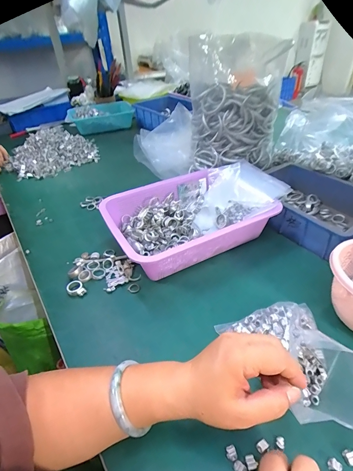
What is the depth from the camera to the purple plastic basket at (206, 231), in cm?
54.9
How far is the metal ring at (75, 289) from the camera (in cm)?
45.9
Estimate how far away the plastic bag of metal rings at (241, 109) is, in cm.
63.1
